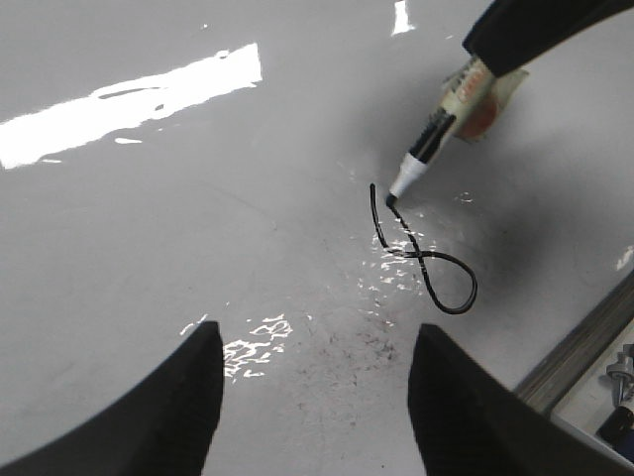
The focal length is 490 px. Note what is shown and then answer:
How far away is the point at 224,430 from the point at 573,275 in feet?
0.76

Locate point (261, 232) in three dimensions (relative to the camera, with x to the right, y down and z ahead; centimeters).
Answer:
(-2.7, 0.7, 23.2)

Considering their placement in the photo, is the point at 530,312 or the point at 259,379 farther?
the point at 530,312

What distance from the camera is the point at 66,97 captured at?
216 mm

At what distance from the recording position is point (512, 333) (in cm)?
27.5

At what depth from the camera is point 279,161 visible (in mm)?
249

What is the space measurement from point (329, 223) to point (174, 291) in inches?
3.28

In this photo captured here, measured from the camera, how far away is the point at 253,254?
227mm

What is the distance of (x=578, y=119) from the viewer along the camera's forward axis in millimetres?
365

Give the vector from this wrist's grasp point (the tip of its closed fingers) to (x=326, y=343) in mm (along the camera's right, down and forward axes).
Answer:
(4, 25, 112)

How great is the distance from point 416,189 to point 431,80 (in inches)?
3.17

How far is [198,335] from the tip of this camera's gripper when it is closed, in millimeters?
30

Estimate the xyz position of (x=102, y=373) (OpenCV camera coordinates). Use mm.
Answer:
(-83, 60, 190)

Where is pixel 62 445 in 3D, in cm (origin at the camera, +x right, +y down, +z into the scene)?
(-3.4, 3.0, 6.5)

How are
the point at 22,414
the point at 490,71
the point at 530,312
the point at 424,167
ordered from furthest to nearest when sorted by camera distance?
the point at 530,312 → the point at 424,167 → the point at 490,71 → the point at 22,414

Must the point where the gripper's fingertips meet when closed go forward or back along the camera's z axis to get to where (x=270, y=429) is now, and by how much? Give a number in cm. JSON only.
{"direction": "forward", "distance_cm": 9.1}

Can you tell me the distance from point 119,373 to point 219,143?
0.11 m

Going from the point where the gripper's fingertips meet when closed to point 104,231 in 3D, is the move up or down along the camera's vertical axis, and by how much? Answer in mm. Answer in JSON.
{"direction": "up", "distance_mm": 28}

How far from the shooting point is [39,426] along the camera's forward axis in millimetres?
177

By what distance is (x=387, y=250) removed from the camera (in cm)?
25.9

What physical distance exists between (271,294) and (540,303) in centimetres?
16.7

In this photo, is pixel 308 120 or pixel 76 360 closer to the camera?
pixel 76 360

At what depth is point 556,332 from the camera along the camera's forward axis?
0.29 meters

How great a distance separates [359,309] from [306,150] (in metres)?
0.09

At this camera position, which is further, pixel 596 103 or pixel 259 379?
pixel 596 103

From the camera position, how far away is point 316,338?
227mm

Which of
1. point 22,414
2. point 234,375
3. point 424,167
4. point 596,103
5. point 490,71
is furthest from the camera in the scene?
point 596,103
